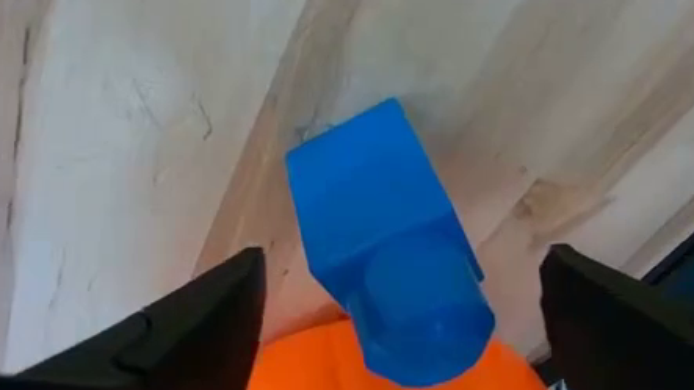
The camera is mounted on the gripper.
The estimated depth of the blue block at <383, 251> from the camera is 9.7 centimeters.
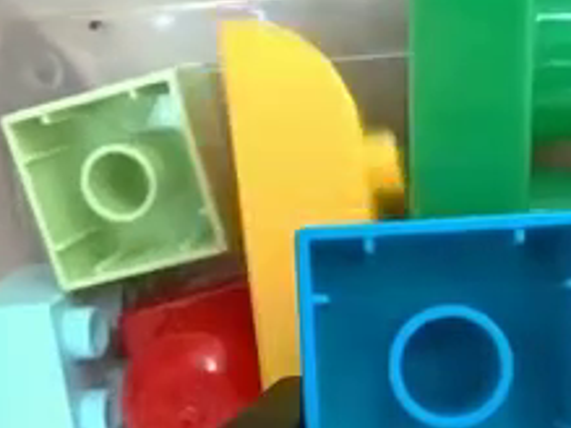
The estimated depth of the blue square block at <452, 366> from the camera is 9.5 centimeters.
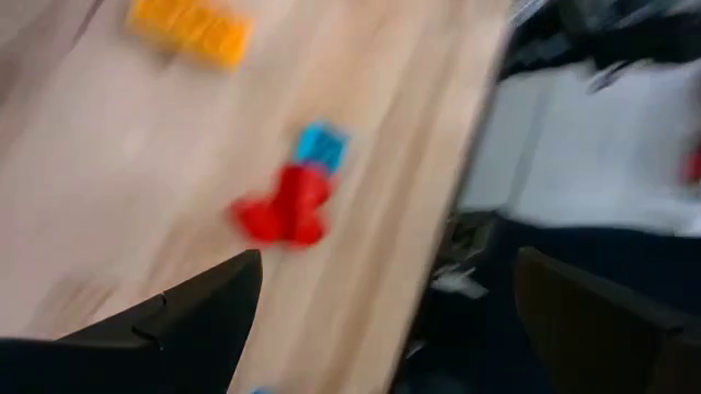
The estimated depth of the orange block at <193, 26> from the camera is 21.3 centimeters.
